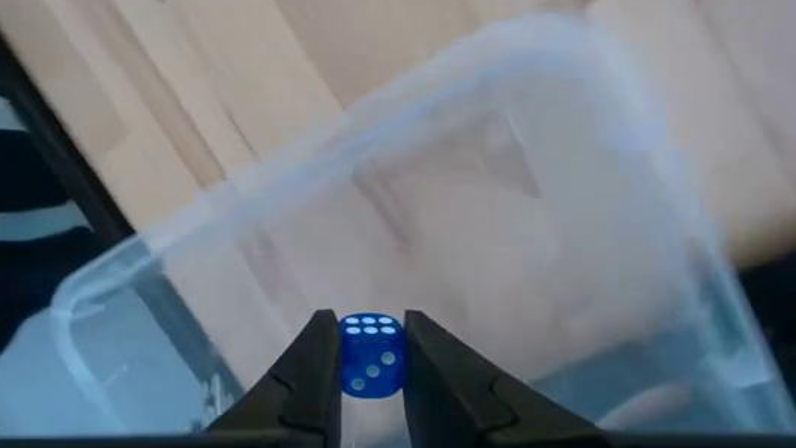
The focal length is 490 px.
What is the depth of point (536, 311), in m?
0.313
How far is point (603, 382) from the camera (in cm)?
31.4
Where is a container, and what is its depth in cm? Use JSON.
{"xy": [485, 206], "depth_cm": 30.4}
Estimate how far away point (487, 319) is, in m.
0.323
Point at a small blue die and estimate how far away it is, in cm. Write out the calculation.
Location: (371, 332)
Edge pixels: (372, 313), (372, 397)
Size in the image = 397 - 313 = 84 px
Real size: about 1.7 cm
Distance from the camera = focal length * real size / size in the image = 490 * 1.7 / 84 = 9.9 cm
